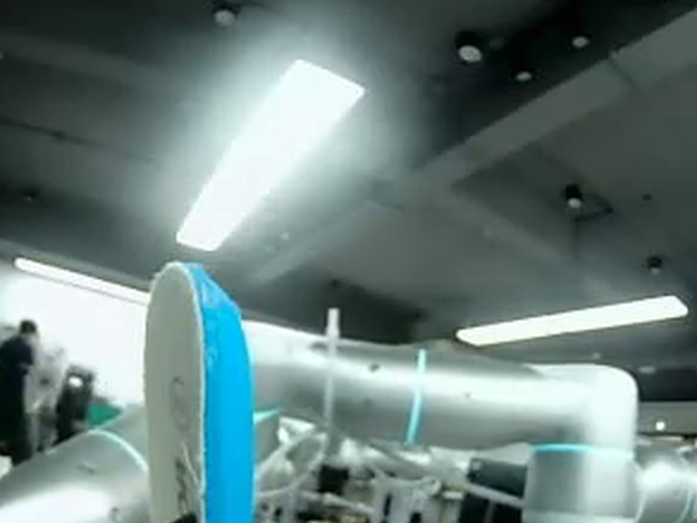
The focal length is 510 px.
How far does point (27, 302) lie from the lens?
403.5 centimetres

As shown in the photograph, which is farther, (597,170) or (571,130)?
(597,170)

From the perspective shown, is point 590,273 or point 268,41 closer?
point 268,41

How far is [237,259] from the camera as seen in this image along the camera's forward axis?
452.7 cm

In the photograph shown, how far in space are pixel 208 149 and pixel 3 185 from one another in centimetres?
214.5

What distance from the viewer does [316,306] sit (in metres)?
4.95

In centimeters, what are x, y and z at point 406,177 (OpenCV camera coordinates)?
(34.3, -47.4, 284.7)

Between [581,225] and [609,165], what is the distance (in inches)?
28.56

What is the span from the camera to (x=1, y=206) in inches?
153.96

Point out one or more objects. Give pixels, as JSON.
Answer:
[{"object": "insole", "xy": [204, 402]}]

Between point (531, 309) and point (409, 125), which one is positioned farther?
point (531, 309)

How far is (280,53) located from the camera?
2.36 m

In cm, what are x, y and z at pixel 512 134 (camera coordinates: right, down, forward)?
(80.3, -61.2, 229.4)

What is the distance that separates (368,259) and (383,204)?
119.1cm

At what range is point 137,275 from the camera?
4.28 m

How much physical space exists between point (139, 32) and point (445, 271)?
9.781 ft

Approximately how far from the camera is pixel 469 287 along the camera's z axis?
4455 mm

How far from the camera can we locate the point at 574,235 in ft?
11.67
